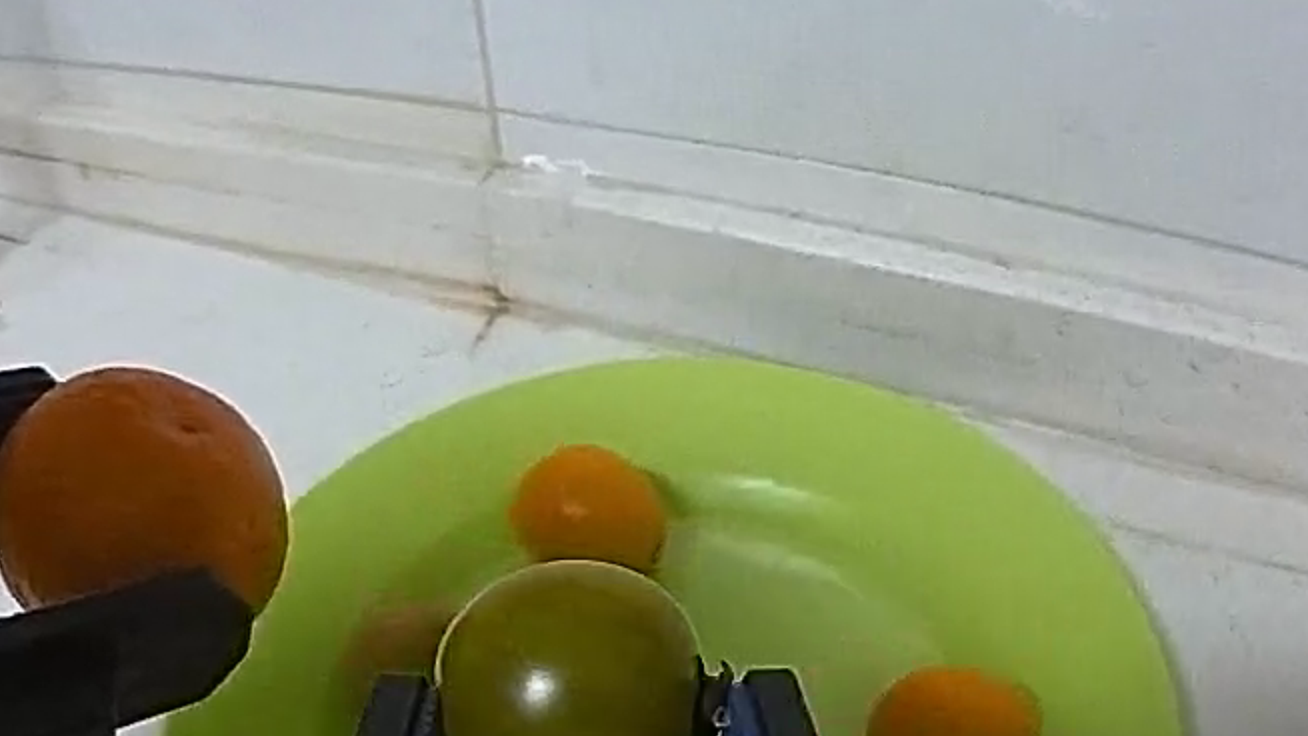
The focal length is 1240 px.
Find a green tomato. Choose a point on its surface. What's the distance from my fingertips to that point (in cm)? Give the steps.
Where the fingertips would meet: pixel (591, 714), depth ≈ 12.9 cm
Green tomato: pixel (569, 675), depth ≈ 11.5 cm
Ahead = object depth - fingertip depth = 11.5 - 12.9 = -1.4 cm
Right of the fingertips ≈ -0.2 cm
Down from the fingertips ≈ -0.8 cm
Straight-line distance = √(ahead² + right² + down²) = √((-1.4)² + (-0.2)² + (-0.8)²) = 1.6 cm
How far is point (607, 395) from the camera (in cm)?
32.5
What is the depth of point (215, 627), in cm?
13.8
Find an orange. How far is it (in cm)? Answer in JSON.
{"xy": [125, 477], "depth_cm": 14.4}
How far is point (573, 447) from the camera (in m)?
0.293
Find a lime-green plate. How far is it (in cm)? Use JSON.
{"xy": [859, 539], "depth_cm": 29.1}
